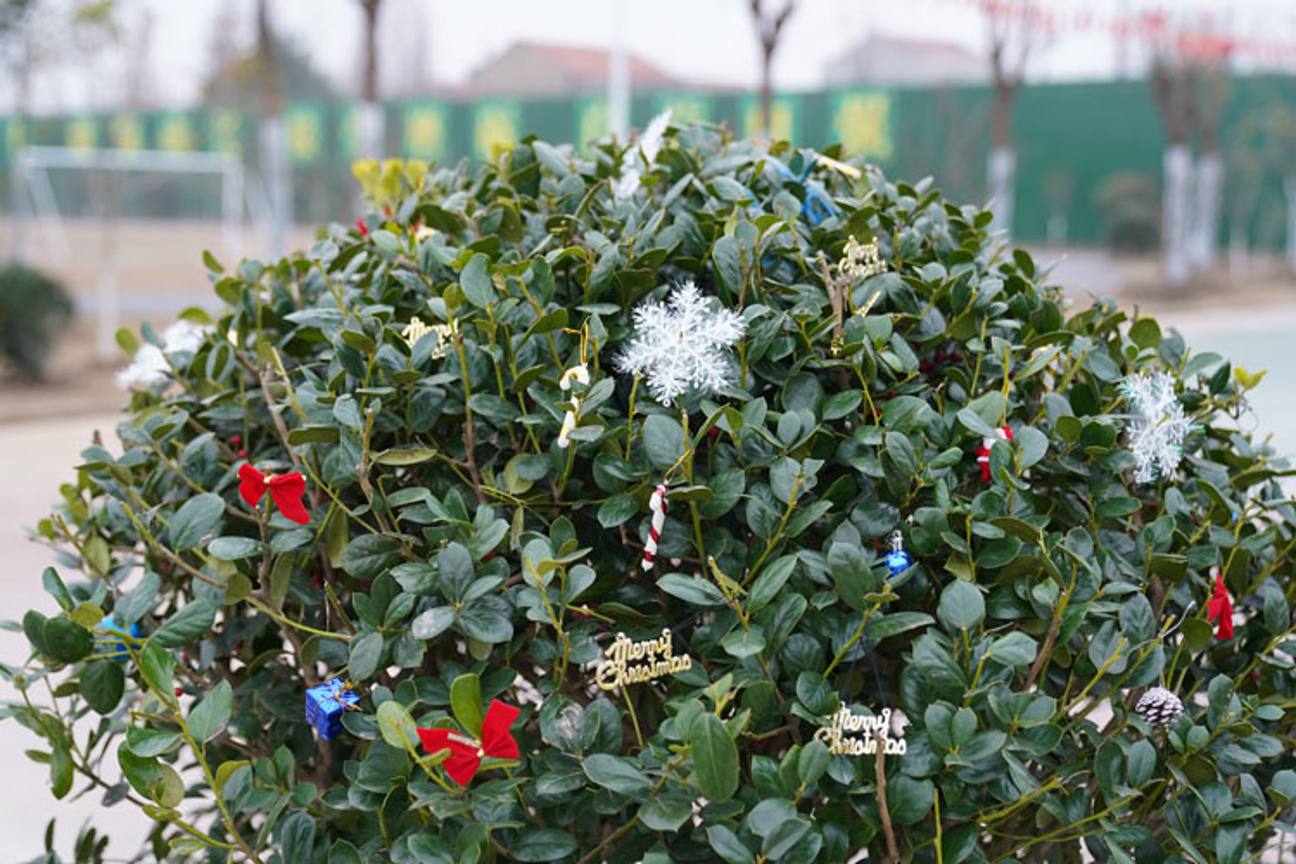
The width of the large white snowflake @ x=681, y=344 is 10 centimeters.
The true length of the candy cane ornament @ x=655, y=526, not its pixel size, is 7 centimeters.
